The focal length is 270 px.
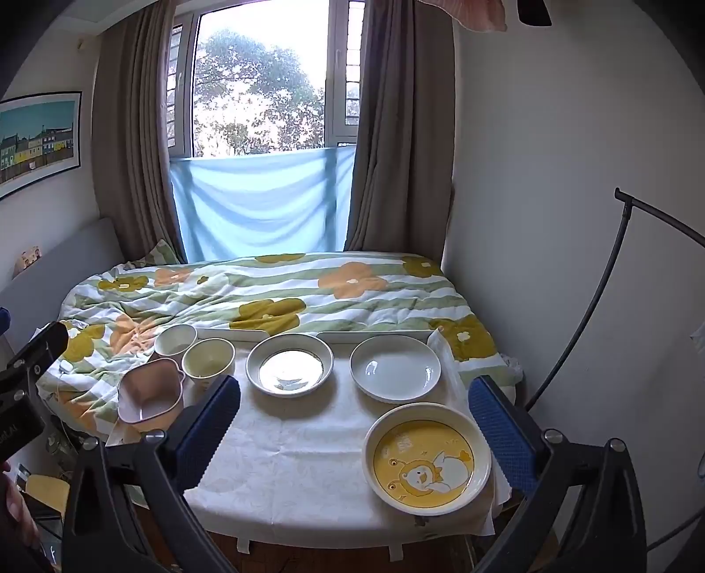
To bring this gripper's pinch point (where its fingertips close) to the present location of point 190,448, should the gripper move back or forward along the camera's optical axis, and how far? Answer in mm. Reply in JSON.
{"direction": "back", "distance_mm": 68}

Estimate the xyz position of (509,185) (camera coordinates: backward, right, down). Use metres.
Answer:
(-0.857, 0.607, -0.447)

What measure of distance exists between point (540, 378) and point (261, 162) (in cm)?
172.2

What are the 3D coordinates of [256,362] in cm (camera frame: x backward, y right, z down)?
(-52.1, -19.8, 12.8)

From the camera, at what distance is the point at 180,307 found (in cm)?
98.8

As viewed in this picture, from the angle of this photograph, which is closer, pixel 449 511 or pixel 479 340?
pixel 449 511

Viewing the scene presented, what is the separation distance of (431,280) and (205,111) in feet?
5.414

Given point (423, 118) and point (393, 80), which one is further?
point (423, 118)

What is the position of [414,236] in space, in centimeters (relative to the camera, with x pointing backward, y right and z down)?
(-154.5, 36.4, -37.8)

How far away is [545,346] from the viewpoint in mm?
725

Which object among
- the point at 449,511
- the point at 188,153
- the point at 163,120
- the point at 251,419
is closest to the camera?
the point at 449,511

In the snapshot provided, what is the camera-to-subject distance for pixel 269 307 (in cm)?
101.0

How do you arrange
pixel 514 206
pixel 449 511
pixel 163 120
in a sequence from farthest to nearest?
pixel 163 120 → pixel 514 206 → pixel 449 511

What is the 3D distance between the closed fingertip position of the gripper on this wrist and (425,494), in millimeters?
308

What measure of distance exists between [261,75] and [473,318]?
1.736 metres

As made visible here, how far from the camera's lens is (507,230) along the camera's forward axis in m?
0.916

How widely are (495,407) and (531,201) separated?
95.6 cm

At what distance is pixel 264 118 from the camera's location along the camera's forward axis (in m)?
1.277

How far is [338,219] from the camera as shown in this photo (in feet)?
5.348

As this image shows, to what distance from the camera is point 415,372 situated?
527 mm

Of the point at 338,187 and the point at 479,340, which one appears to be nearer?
the point at 479,340

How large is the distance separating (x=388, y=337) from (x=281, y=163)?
1.305 meters

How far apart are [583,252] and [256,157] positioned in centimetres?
162.7

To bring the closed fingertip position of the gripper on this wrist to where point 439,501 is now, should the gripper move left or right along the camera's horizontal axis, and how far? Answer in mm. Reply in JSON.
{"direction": "right", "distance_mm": 120}

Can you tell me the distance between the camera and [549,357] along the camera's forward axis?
0.702 metres

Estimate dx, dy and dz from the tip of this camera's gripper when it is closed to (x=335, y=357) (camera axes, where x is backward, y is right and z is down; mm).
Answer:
(-428, -37, 83)

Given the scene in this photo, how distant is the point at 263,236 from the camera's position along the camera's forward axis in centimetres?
160.4
